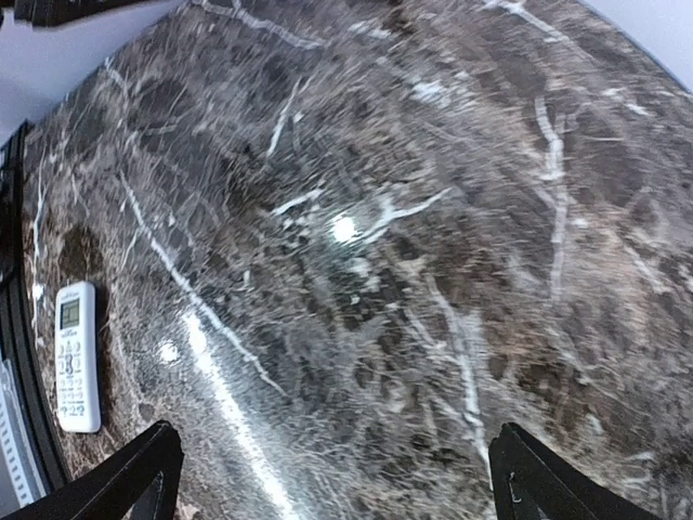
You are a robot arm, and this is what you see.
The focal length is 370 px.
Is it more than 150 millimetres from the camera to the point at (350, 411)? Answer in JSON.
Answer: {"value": true}
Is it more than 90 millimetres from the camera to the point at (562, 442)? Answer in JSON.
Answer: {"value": true}
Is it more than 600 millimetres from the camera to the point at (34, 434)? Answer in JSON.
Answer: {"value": false}
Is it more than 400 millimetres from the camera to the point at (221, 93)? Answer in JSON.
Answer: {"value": false}
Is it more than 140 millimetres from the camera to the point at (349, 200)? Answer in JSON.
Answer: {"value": true}
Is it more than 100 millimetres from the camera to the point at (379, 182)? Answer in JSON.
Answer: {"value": true}
